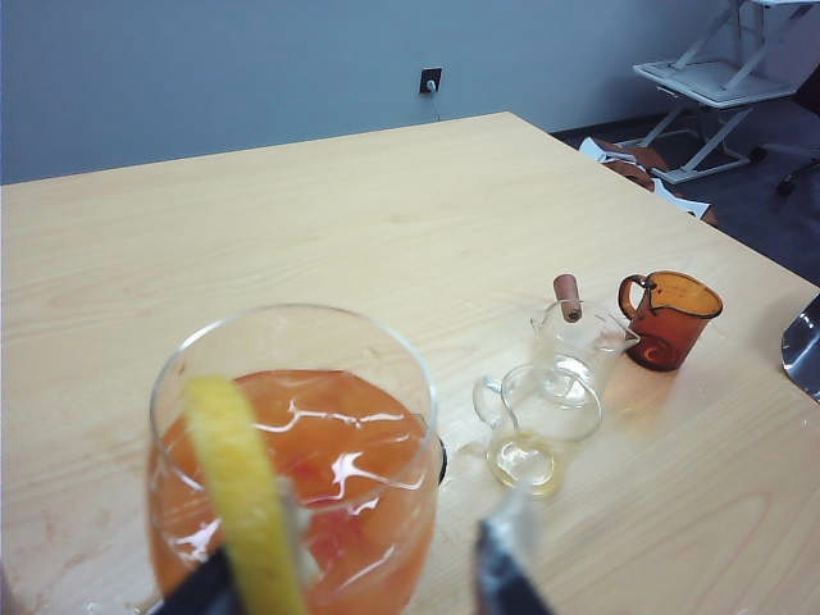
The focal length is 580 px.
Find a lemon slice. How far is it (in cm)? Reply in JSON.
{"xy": [263, 534], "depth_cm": 8.1}
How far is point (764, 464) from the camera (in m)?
0.407
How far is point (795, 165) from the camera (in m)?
3.237
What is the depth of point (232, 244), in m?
0.516
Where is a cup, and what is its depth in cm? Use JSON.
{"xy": [670, 317], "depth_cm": 43.8}
